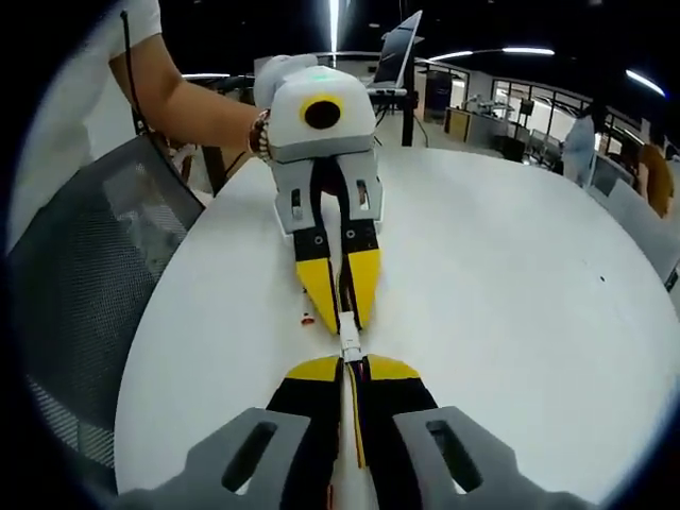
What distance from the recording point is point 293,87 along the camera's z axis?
0.10 metres

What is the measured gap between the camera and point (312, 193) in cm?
16.2

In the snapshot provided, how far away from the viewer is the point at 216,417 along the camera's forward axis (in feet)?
0.33

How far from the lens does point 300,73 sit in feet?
0.36

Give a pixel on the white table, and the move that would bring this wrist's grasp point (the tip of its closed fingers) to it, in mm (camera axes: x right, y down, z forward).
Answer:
[509,277], offset (151, -35, 56)

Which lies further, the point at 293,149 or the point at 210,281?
the point at 210,281

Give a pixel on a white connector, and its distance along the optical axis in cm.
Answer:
(350, 344), 12.9 cm

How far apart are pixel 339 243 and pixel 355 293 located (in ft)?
0.33

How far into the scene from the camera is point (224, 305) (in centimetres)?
16.8

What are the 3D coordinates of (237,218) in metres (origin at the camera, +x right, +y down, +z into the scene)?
(-0.149, -0.053, 0.272)

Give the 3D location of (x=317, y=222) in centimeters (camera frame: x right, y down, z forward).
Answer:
(-2.1, -2.4, 15.0)

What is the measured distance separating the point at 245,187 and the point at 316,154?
0.828ft

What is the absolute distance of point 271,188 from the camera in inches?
13.26

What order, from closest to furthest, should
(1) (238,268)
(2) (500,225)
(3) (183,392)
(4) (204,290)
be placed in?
(3) (183,392) → (4) (204,290) → (1) (238,268) → (2) (500,225)

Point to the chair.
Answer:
(95,277)

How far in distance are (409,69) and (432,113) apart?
5.21m

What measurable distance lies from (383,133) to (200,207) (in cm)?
349.3

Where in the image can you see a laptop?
[393, 54]

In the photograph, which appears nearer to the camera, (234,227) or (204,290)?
(204,290)

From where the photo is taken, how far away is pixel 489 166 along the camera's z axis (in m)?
0.46

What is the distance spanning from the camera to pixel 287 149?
0.14m
